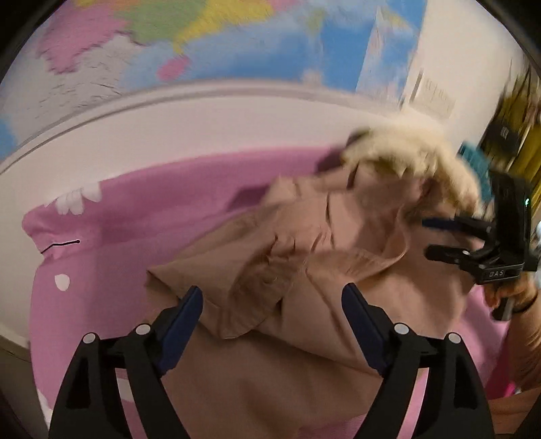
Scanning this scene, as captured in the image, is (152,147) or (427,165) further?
(427,165)

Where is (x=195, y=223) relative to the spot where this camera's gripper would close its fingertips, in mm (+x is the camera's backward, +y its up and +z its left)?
(-163, 49, 112)

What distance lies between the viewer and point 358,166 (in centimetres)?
32.0

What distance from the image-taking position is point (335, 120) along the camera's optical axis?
1.022ft

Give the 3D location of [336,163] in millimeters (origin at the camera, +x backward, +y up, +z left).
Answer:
(-373, 134, -127)

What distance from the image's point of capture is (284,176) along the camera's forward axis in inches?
13.54

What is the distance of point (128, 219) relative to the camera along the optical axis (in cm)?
26.8

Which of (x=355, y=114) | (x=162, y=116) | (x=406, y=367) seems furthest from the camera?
(x=355, y=114)

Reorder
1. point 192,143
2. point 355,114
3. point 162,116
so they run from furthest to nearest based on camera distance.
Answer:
point 355,114
point 192,143
point 162,116

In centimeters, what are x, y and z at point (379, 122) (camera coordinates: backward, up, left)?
(-34.6, 23.2, -22.6)

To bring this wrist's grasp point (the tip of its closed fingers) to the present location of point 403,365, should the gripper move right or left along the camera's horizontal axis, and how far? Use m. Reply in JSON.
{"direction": "right", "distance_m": 0.043}

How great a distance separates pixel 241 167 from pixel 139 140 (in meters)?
0.159

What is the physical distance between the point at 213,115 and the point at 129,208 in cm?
18.5

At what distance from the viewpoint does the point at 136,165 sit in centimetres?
24.1

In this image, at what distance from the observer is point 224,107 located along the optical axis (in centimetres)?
23.5

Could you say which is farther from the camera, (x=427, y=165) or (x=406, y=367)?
(x=427, y=165)

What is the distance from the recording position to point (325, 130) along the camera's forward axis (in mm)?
323

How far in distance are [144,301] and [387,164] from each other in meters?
0.410

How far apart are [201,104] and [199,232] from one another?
0.572ft

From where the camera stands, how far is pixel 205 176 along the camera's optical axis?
0.956 ft

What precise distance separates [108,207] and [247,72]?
27.4cm

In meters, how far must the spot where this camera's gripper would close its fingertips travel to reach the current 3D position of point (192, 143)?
0.231

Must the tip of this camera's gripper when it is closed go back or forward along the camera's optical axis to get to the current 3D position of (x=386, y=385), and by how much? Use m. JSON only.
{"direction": "back", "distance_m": 0.090}

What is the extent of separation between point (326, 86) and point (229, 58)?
0.155 m

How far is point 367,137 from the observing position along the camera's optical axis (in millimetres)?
321

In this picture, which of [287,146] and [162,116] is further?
[287,146]

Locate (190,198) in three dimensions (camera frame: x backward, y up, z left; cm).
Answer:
(-29.9, 5.3, 12.4)
